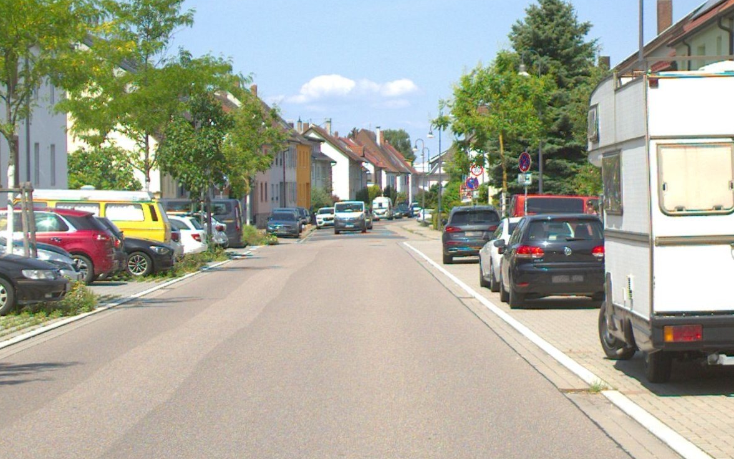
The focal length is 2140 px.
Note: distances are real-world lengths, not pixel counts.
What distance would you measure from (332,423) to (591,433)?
6.18 ft

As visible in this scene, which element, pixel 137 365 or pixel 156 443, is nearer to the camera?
pixel 156 443

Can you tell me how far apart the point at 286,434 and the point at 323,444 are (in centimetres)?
76

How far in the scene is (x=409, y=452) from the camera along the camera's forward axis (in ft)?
44.5

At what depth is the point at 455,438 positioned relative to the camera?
14501 mm

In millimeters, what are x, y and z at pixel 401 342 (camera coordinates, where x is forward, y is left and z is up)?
(24726, -400, -1294)

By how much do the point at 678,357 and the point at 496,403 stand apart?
2.10 m

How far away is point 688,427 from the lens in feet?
49.0

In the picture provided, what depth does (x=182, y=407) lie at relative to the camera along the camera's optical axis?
16612 mm

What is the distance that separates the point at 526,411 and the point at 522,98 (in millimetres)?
48897

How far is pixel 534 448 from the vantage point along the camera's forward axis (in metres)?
13.9

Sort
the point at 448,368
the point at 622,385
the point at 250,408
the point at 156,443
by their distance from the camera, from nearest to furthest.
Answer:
1. the point at 156,443
2. the point at 250,408
3. the point at 622,385
4. the point at 448,368

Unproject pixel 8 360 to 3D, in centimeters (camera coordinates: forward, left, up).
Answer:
(2249, 377, -137)

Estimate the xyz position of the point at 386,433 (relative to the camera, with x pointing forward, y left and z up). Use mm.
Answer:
(14690, -138, -1395)

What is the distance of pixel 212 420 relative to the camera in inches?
610

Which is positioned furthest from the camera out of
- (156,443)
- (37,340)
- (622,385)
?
(37,340)

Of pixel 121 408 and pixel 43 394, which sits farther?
pixel 43 394

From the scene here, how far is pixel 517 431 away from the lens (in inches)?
581

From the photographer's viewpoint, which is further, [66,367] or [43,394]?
[66,367]

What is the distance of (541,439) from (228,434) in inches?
83.8

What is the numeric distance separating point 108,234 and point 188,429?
3002 cm

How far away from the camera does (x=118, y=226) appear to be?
44.8 metres

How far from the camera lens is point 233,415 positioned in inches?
629
